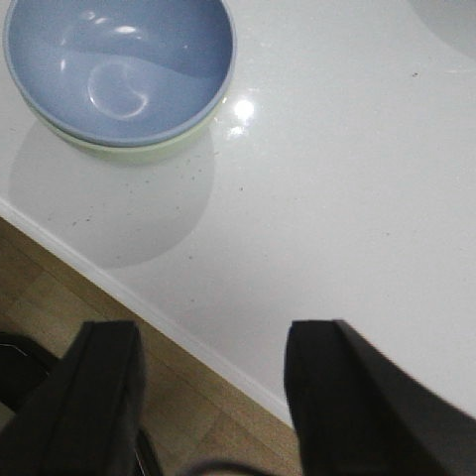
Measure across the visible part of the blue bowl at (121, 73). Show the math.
Actual size ≈ 12.5 cm
Opposite edges: (11, 73), (231, 73)
Size in the image = 231 - 11 = 220 px
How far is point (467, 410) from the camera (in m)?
0.303
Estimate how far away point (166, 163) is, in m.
0.348
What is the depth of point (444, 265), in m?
0.333
